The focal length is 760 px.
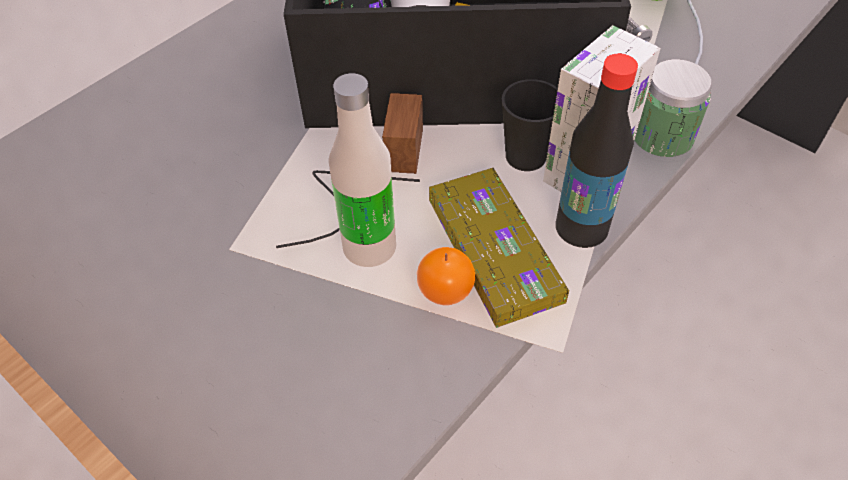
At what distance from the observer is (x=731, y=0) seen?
1.113 m

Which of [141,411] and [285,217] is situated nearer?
[141,411]

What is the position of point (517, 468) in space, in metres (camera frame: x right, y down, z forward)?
(0.204, 0.499, 1.651)

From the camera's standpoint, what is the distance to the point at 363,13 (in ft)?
2.710

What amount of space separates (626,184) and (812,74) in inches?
58.58

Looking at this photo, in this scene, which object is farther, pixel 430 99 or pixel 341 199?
pixel 430 99

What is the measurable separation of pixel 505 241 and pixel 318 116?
300 mm

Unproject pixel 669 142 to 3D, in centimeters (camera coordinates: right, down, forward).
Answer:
(29.0, -11.5, 89.4)

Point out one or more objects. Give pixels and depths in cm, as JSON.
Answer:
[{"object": "bottle", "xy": [598, 158], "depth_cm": 72.8}, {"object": "block", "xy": [403, 132], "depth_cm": 86.7}]

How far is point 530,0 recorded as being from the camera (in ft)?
3.637

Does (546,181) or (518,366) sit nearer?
(546,181)

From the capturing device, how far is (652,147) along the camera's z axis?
0.909 meters

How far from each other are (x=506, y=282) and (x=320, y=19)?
1.155ft

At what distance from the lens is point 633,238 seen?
2035 mm

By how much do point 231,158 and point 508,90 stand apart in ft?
1.138

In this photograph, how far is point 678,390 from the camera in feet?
5.772

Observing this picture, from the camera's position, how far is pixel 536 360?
1813 mm

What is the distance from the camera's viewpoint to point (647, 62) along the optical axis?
0.775m
